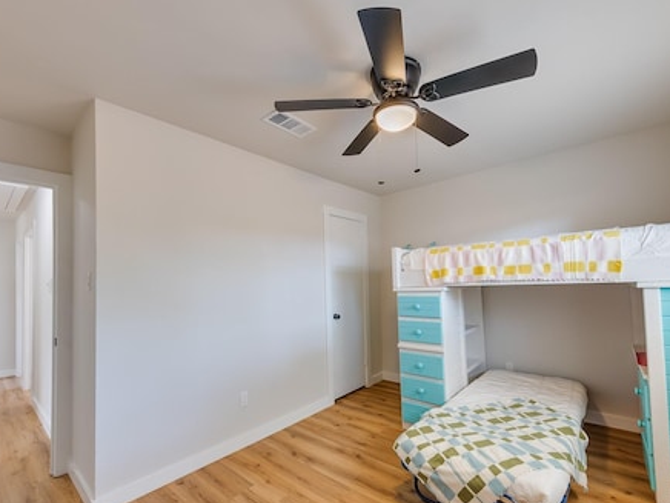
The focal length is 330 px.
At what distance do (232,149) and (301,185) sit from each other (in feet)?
2.56

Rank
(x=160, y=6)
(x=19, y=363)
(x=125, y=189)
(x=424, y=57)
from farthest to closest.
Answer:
(x=19, y=363) > (x=125, y=189) > (x=424, y=57) > (x=160, y=6)

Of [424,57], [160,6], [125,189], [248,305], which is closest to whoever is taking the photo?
[160,6]

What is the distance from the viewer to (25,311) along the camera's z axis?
15.3 feet

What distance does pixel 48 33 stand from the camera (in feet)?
5.33

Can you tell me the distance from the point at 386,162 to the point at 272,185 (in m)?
1.09

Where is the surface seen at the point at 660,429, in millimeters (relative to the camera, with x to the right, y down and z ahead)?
(1799, 991, 1682)

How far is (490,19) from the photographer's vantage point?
5.05 ft

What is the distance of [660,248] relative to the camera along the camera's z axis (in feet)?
5.97

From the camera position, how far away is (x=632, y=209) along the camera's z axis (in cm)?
264

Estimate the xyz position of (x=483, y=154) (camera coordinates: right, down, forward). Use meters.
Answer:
(1.37, -0.87, 3.05)

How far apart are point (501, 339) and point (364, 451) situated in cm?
181

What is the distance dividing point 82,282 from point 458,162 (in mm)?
3213

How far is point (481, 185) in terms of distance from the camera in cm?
345

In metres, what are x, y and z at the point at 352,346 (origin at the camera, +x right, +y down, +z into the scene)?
(0.22, 1.15, 3.80)

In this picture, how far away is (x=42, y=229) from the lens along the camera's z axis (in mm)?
3421

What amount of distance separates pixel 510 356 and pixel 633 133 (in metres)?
2.17

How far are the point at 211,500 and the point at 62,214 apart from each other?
7.18ft

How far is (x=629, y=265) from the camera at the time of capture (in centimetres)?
189

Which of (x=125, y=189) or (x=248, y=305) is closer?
(x=125, y=189)

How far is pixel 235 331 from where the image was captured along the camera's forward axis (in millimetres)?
2654

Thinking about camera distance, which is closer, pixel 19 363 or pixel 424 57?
pixel 424 57
